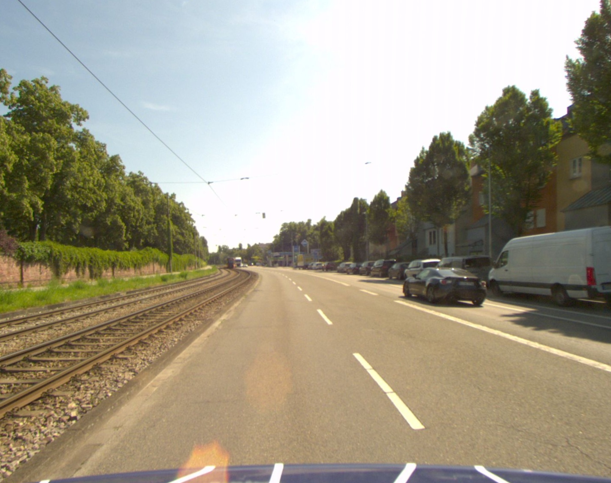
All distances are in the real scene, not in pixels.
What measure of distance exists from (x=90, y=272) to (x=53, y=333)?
25.5 meters

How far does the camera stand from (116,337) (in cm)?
893

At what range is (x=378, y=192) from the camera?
56347 millimetres

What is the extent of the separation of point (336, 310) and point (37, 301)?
10.7 meters

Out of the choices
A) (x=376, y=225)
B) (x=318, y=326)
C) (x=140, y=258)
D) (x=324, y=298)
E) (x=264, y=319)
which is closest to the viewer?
(x=318, y=326)

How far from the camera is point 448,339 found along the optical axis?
793 centimetres

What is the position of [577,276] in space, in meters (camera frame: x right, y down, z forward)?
(8.85, 1.20, 13.41)

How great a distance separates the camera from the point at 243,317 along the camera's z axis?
38.9 ft

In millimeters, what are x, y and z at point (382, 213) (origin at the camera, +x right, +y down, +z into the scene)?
(10081, -3580, 53922)

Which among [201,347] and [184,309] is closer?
[201,347]

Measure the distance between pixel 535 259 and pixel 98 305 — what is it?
17.4m

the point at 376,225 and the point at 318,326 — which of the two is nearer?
the point at 318,326

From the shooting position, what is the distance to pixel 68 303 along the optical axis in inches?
578

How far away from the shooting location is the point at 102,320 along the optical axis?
11587 mm

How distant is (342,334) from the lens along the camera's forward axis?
8666 mm

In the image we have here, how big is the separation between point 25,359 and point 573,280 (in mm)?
15553

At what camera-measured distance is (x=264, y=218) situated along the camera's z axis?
112 feet

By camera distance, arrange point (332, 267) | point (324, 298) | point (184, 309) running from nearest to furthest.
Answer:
point (184, 309)
point (324, 298)
point (332, 267)

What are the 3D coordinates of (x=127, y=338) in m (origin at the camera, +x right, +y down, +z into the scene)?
(-4.23, 2.31, 8.79)

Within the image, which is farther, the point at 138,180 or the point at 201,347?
the point at 138,180

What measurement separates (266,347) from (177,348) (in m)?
1.74

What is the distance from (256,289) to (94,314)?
12975 millimetres

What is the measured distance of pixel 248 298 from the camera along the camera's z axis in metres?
18.4
